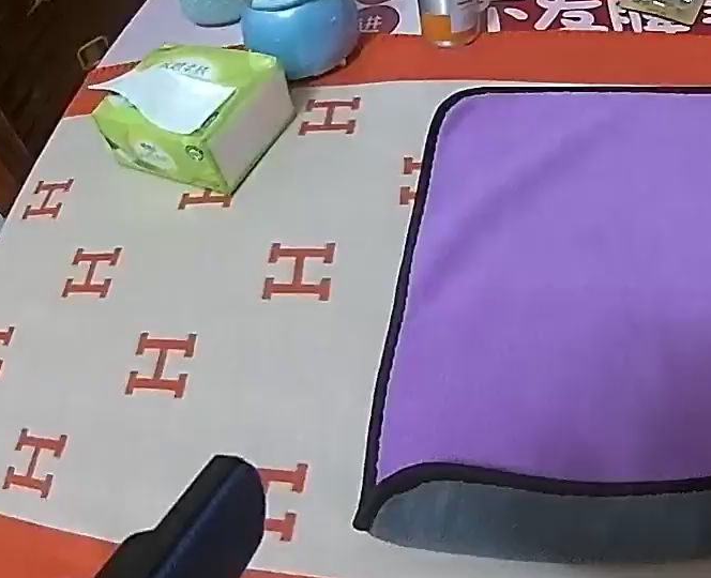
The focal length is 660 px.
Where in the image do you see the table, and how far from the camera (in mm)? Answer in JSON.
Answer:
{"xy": [108, 301], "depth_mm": 459}

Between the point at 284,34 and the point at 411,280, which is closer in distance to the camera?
the point at 411,280

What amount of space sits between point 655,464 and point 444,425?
11.4cm

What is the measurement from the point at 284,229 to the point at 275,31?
17.5cm

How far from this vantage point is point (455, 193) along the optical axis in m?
0.431

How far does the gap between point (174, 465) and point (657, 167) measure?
36.7cm

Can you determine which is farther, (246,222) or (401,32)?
(401,32)

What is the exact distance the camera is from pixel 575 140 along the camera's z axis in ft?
1.430

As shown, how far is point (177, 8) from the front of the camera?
2.260 ft

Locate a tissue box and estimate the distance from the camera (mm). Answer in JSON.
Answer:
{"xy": [194, 115], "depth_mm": 451}

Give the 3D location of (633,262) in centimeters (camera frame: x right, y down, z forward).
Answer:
(16.7, -1.6, 37.3)

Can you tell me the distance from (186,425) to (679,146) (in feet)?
1.238

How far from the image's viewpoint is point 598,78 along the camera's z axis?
1.576 ft

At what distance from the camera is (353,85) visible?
0.531 metres

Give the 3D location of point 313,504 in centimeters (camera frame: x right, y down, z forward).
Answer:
(-2.7, 11.5, 34.4)

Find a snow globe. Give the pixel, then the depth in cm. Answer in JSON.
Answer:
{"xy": [295, 1], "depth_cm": 49.6}

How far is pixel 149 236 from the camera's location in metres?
0.486

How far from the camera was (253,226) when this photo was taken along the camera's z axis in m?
0.465

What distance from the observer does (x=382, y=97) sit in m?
0.515

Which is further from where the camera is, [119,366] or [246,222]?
[246,222]

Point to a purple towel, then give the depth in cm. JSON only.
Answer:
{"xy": [621, 291], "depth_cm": 36.5}
